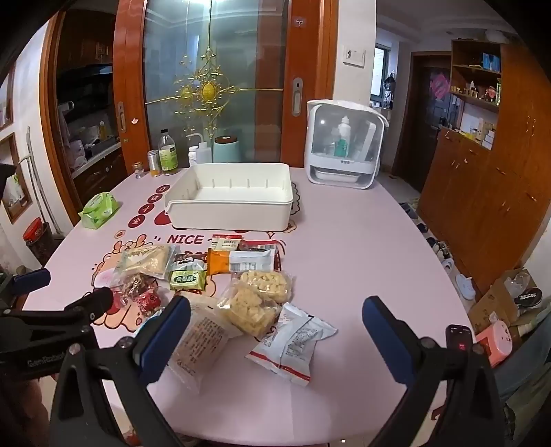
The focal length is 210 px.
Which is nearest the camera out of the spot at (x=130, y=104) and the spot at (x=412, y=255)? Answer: The spot at (x=412, y=255)
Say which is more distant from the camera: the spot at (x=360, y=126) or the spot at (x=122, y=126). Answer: The spot at (x=122, y=126)
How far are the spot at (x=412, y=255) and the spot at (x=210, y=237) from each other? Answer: 51 cm
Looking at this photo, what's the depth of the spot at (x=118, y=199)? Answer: 63 cm
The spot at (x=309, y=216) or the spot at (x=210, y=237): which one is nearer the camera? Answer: The spot at (x=210, y=237)
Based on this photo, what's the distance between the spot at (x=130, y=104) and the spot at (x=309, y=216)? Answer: 92 cm
